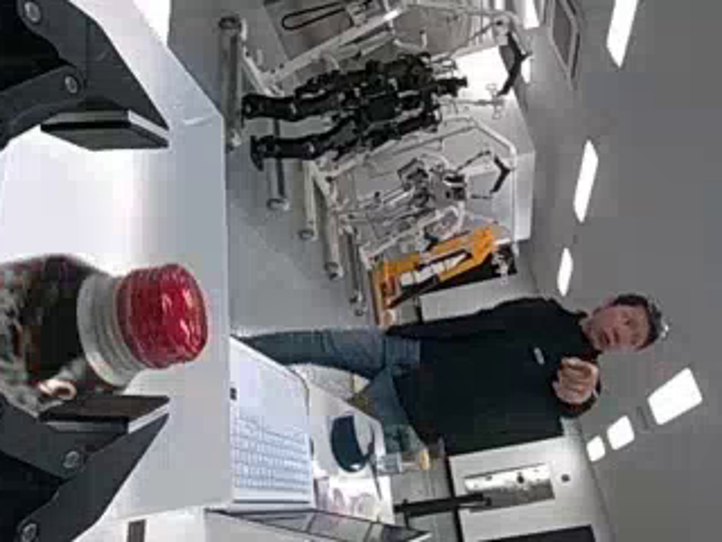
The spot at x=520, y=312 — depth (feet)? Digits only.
6
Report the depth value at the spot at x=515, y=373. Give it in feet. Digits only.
5
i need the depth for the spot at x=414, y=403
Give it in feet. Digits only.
6
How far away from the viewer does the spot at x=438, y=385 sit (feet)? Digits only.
5
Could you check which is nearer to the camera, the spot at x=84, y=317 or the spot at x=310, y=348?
spot at x=84, y=317
